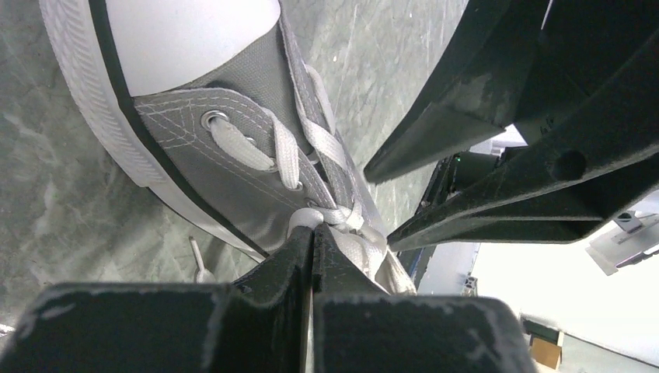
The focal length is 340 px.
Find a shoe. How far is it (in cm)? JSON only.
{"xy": [197, 92], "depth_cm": 10.7}
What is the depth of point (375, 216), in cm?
18.6
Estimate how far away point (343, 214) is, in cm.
15.5
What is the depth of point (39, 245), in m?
0.115
